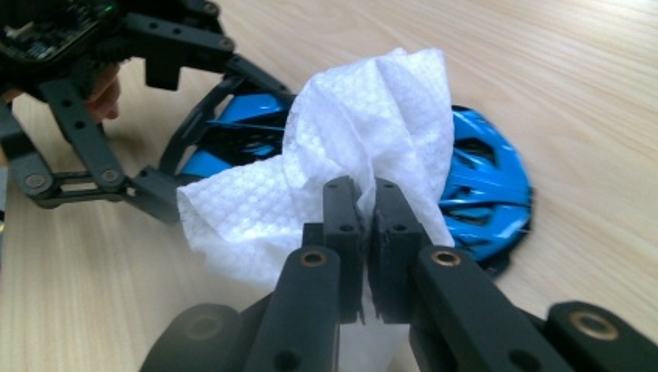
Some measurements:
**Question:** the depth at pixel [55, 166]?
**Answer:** About 22.1 cm.

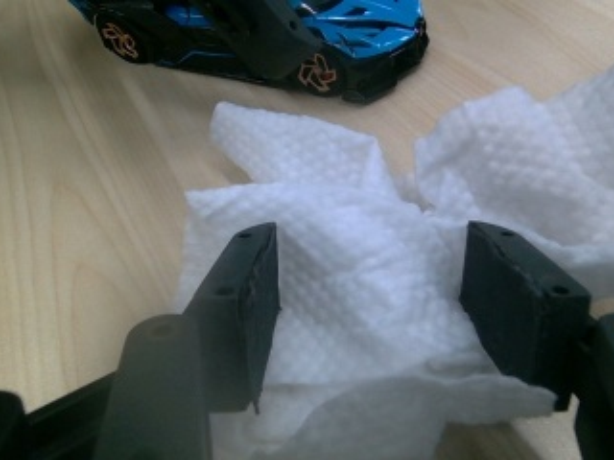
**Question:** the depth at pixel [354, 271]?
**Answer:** About 9.2 cm.

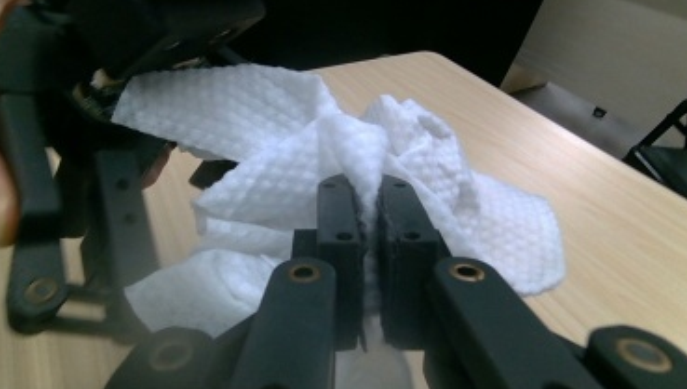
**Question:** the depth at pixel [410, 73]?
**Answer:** About 56.6 cm.

